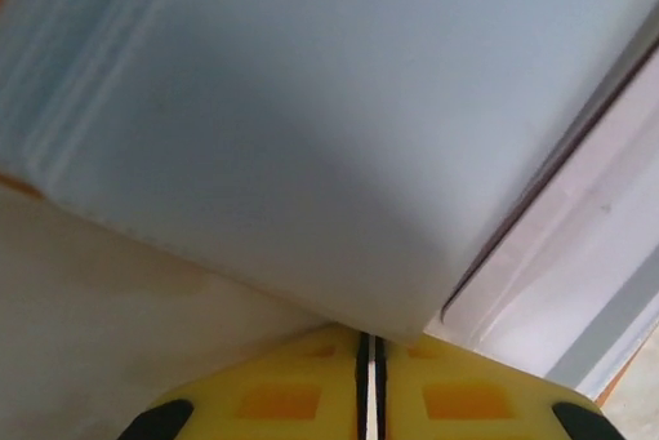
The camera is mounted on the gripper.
- TCP lateral offset to the pale blue sheet at [352, 83]: left 0.3 cm
- wrist frame vert delta from the gripper axis to the pinkish card at [636, 185]: up 2.6 cm
- lateral correction for the pinkish card at [636, 185]: right
- TCP to the pinkish card at [636, 185] along tool axis: 1.6 cm
